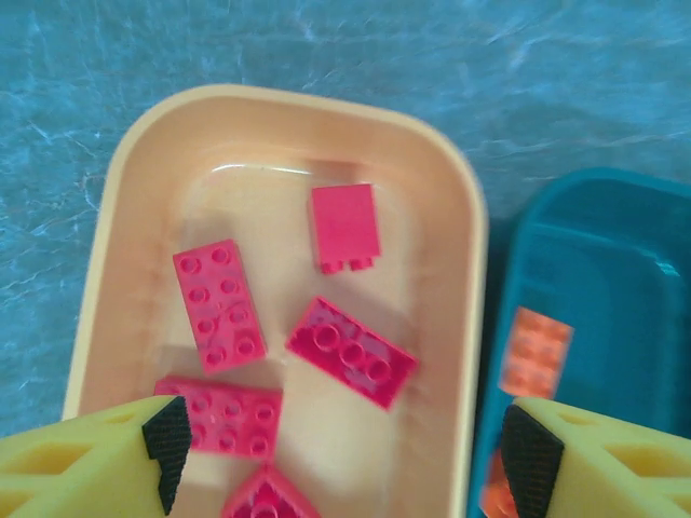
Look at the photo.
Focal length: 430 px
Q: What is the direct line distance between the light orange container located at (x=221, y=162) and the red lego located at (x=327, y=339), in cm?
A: 11.2
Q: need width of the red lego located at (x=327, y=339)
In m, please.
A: 0.030
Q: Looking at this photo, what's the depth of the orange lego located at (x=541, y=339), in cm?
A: 23.7
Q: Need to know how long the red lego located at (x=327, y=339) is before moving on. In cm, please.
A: 6.3
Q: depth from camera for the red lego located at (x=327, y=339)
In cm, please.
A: 21.9
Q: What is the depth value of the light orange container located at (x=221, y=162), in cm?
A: 23.3
